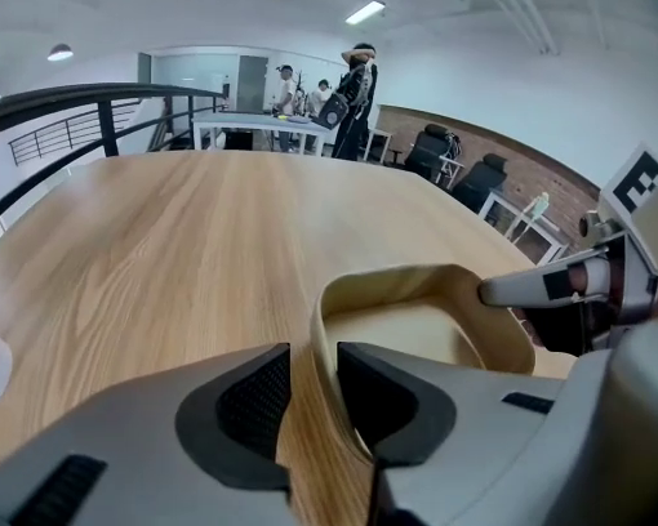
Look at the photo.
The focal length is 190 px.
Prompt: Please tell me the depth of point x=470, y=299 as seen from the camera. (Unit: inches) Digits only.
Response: 6.5

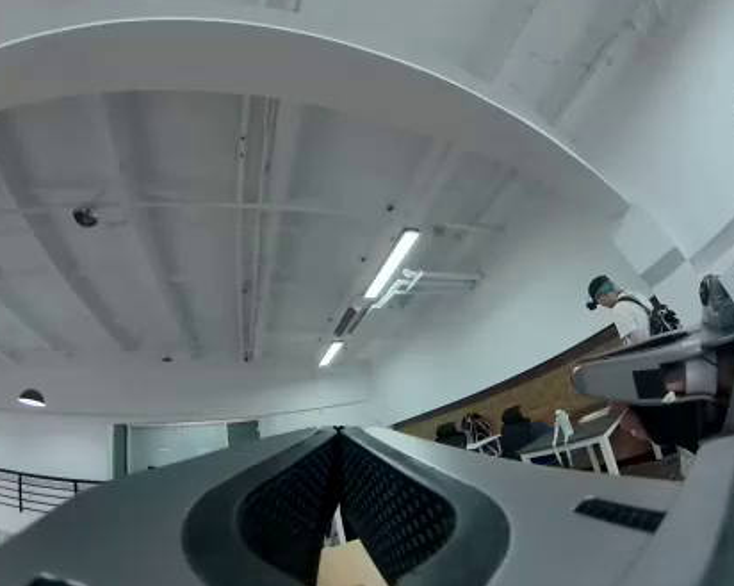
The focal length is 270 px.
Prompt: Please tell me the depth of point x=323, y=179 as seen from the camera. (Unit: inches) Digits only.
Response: 93.3

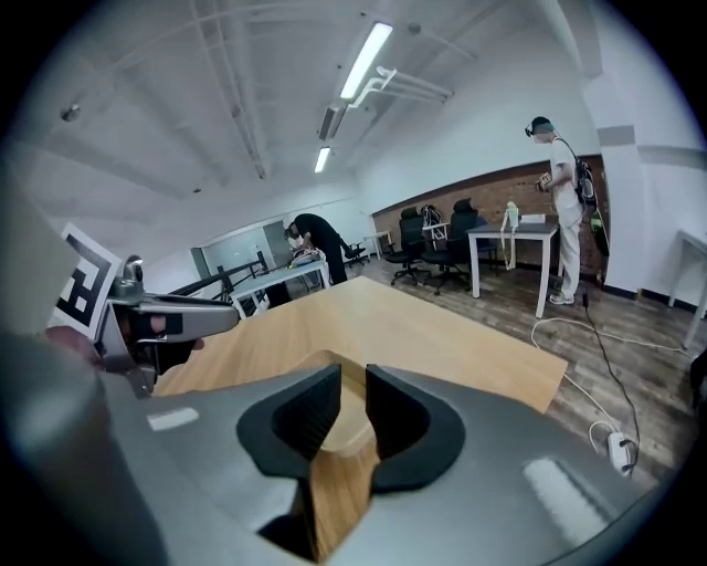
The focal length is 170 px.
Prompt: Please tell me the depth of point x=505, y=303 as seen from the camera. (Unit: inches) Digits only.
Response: 51.1

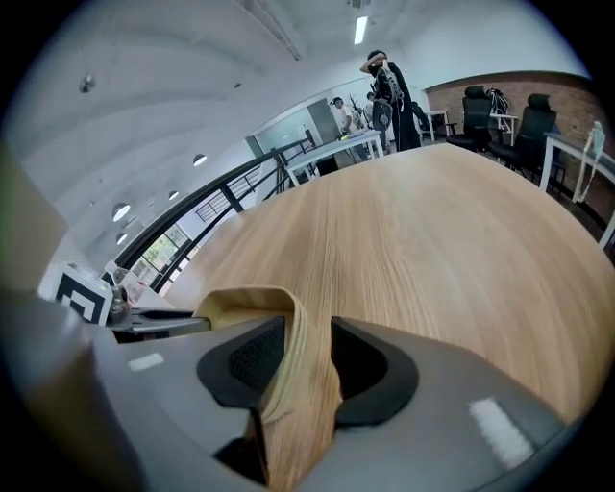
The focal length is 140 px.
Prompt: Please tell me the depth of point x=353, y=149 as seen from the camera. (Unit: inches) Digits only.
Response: 119.4

